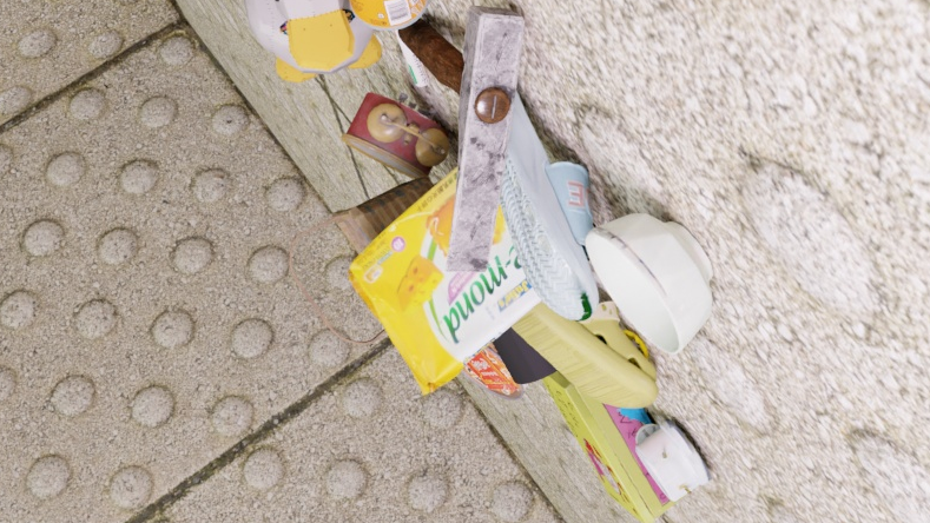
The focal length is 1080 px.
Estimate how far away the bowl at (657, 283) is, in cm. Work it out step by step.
Opposite edges: (608, 221), (686, 345)
Real size ~ 11.3 cm
Size in the image = sqrt((686 - 608)**2 + (345 - 221)**2) = 146 px
Distance = focal length * real size / size in the image = 1080 * 11.3 / 146 = 83.6 cm
